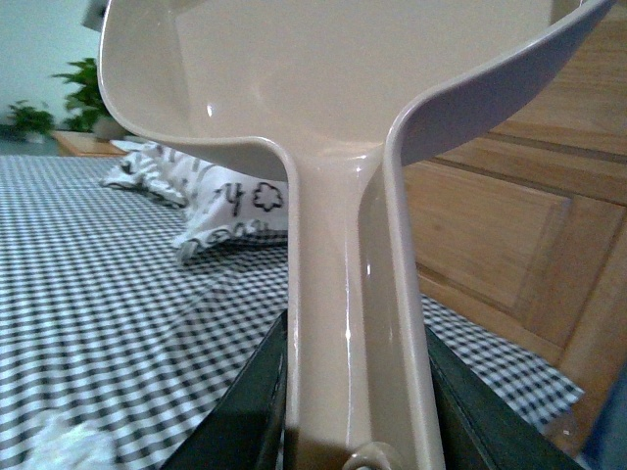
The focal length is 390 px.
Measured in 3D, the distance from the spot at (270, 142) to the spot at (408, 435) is 3 in.
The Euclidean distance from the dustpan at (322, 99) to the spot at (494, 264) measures 24 in.
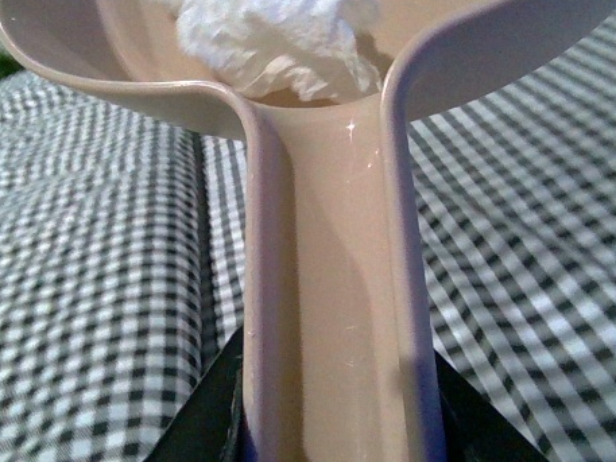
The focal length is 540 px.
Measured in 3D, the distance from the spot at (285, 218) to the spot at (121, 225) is 18 in.
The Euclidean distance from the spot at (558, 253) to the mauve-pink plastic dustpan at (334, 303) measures 14 in.
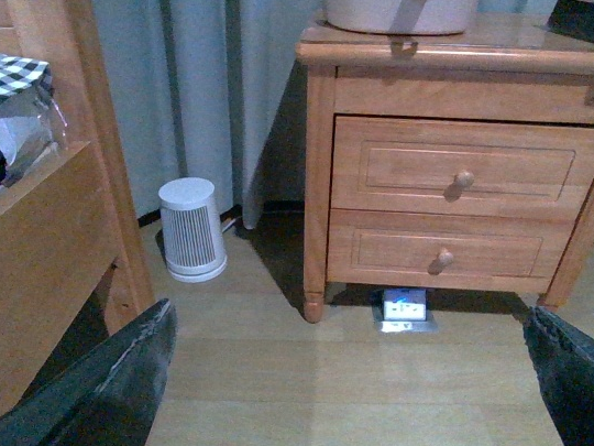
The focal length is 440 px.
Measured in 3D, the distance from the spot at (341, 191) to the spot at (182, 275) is 17 in.
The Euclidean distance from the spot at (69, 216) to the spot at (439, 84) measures 19 in.
